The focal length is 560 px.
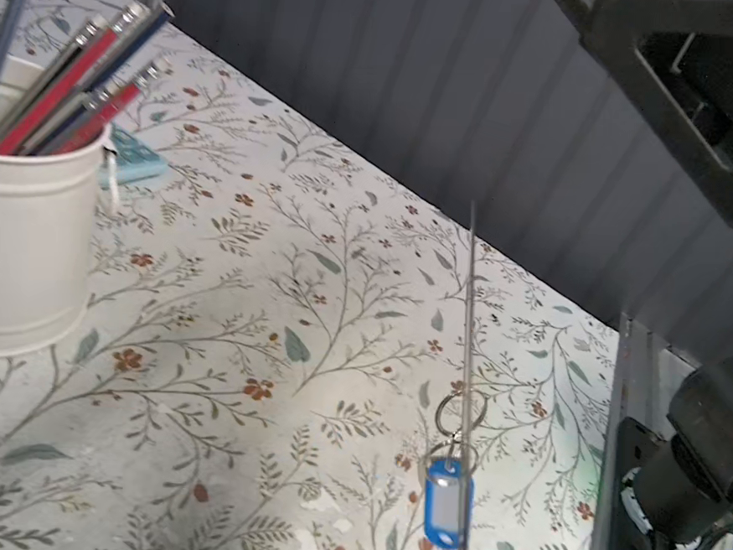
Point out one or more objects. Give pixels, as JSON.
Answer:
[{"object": "keys", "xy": [446, 506]}]

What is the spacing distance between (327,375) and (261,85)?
0.502 metres

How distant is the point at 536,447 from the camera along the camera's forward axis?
43.0 cm

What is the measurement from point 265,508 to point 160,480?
0.055 metres

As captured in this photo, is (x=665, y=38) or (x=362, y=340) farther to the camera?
(x=362, y=340)

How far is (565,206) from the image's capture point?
2.193 ft

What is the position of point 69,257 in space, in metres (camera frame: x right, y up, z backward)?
(-0.151, 0.006, -0.327)

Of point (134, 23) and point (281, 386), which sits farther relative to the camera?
point (281, 386)

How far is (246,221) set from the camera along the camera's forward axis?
1.680 feet

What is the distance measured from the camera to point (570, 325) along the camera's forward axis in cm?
59.6

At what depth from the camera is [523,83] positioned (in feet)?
2.108

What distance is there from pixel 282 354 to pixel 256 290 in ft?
0.206

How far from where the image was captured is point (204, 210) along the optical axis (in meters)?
0.502

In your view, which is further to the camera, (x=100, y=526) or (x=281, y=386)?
(x=281, y=386)

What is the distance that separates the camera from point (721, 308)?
0.622m

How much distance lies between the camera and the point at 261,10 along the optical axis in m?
0.761

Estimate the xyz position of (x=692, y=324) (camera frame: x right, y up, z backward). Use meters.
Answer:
(0.407, -0.057, -0.644)

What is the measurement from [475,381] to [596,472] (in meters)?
0.123
